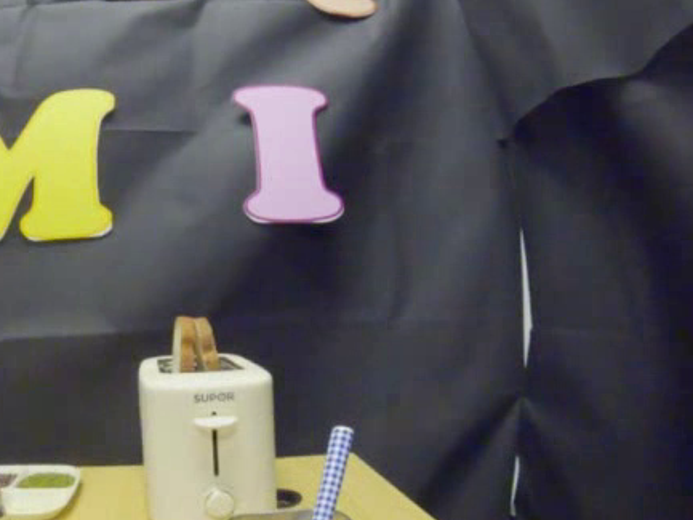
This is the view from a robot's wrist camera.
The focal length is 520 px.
Q: The spot at pixel (389, 31) vs the spot at pixel (4, 396): is the first one farther from the camera?
A: Yep
Q: Estimate how far from the lens the spot at pixel (138, 261) is. [cm] Leave out the unit.
A: 74.0
Q: Straight-line distance, the spot at pixel (389, 31) to the spot at pixel (4, 396), in cm? Leave out the unit.
A: 107.3
Q: Determine whether the spot at pixel (263, 447) is positioned at a distance of less than 30cm from the camera.
A: Nope
Q: how much further back is the spot at pixel (496, 157) compared to the spot at pixel (372, 311)
[cm] Leave out the unit.
A: 12.8
